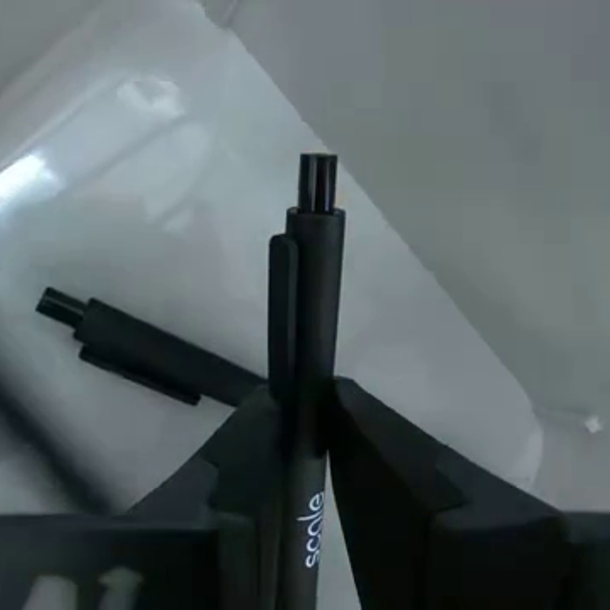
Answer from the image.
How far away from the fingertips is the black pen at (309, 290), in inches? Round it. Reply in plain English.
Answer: approx 1 in
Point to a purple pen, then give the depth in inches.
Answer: The camera can't see the purple pen from here.
